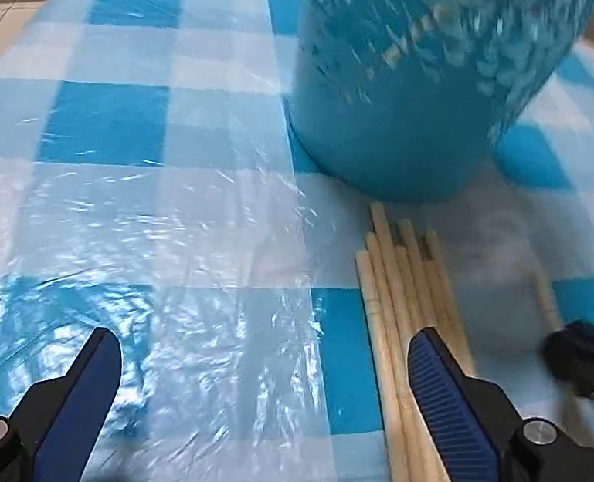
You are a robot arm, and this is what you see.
What depth does the camera see the surface at 120,245 at?
=> 168 mm
I need to know if the surface at 276,160 is closer than 500 mm to the camera.
=> yes
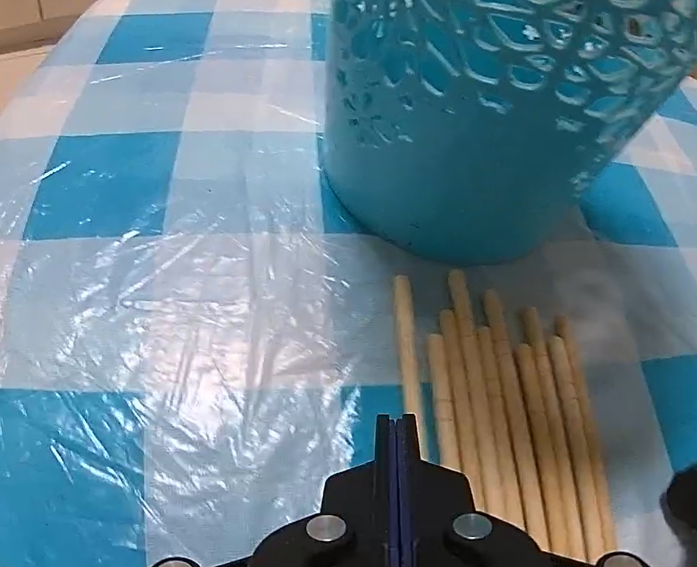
What depth does the camera see the surface at 612,407 at?
=> 147 mm
I need to know if the surface at 155,234 is closer than 80 mm to the camera.
=> no
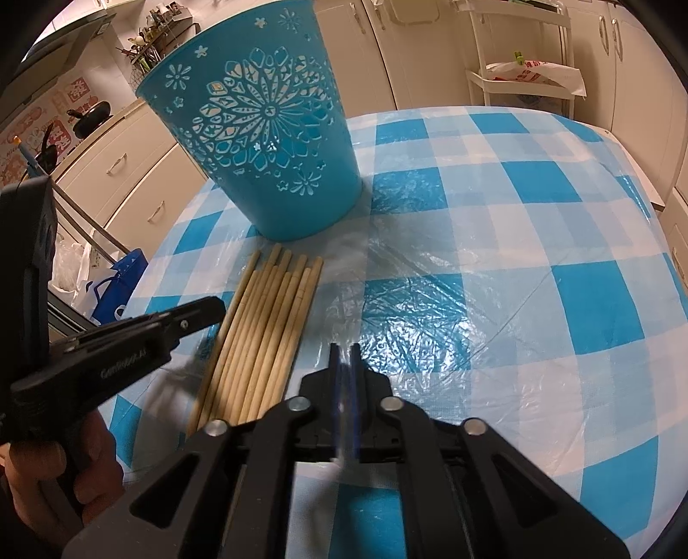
What depth does the camera see the surface at 520,401 at?
=> 91 mm
I need to know if the surface at 183,319 is closer than 75 mm to the camera.
=> no
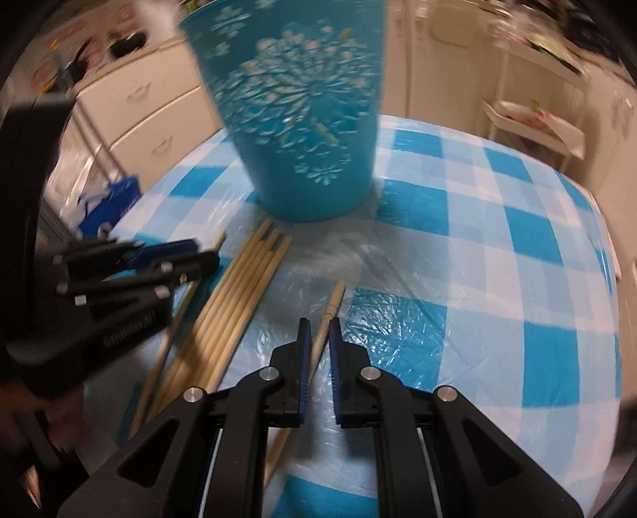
What depth does the camera see the surface at 244,142 at?
=> 126 mm
I need to know if the surface at 388,354 is closer than 70 mm to the camera.
=> no
